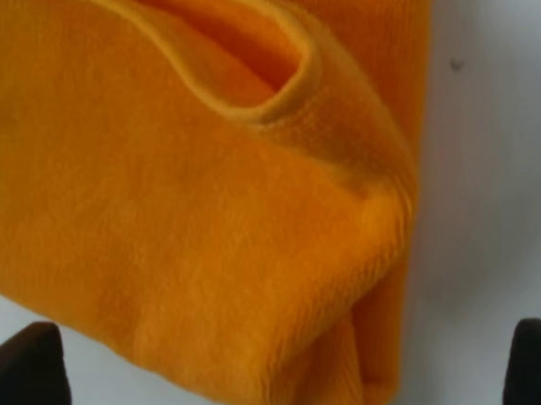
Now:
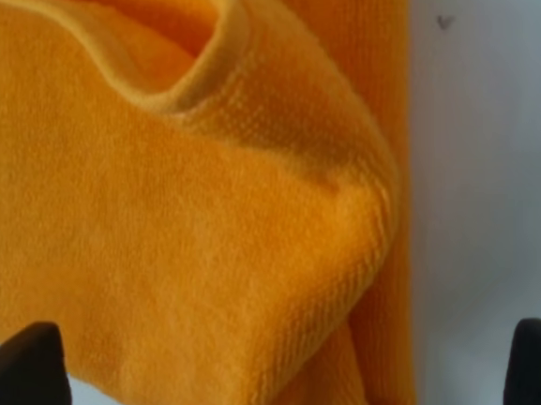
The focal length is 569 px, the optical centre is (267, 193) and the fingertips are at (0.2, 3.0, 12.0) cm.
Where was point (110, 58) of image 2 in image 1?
[190, 67]
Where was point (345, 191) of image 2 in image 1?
[373, 198]
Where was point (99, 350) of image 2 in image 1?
[117, 312]
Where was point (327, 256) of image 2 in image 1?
[351, 249]
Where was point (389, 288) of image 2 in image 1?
[390, 280]
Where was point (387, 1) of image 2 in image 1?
[415, 45]
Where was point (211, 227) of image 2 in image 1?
[242, 213]
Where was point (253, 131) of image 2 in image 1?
[319, 146]
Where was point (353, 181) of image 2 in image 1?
[384, 191]
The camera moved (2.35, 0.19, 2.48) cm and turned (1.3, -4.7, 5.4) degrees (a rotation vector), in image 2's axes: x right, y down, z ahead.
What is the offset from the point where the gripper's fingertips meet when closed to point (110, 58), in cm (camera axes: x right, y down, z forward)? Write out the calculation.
In image 1: (190, 67)
Lens distortion: small
Without the rotation = (190, 67) rotated by (-1.3, 4.7, -5.4) degrees = (227, 87)
Parallax in x = 227 - 110 = 117 px
Pixels from centre = 227 - 267 = -40 px
Depth = (focal length * move right - pixels from centre * move ahead) / parallax = (569 * 2.35 - (-40) * 2.48) / 117 = (1337.15 - (-99.2)) / 117 = 1436.35 / 117 = 12.3 cm
Right of the camera = (x - centre x) * depth / focal length = (110 - 267) * 12.3 / 569 = -3.4 cm
Down from the camera = (y - centre y) * depth / focal length = (58 - 193) * 12.3 / 569 = -2.9 cm
Offset = (right, down, depth) - fingertips = (-3.4, -2.9, 12.3) - (0.2, 3.0, 12.0) = (-3.6, -5.9, 0.3) cm
Between the fingers? no
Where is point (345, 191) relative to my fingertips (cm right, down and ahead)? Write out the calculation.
In image 1: (373, 198)
Lens distortion: small
Without the rotation = (373, 198) rotated by (-1.3, 4.7, -5.4) degrees = (423, 199)
Parallax in x = 423 - 345 = 78 px
Pixels from centre = 423 - 267 = 156 px
Depth = (focal length * move right - pixels from centre * move ahead) / parallax = (569 * 2.35 - 156 * 2.48) / 78 = (1337.15 - 386.88) / 78 = 950.27 / 78 = 12.2 cm
Right of the camera = (x - centre x) * depth / focal length = (345 - 267) * 12.2 / 569 = 1.7 cm
Down from the camera = (y - centre y) * depth / focal length = (191 - 193) * 12.2 / 569 = 0.0 cm
Offset = (right, down, depth) - fingertips = (1.7, 0.0, 12.2) - (0.2, 3.0, 12.0) = (1.5, -3.0, 0.2) cm
Between the fingers? no
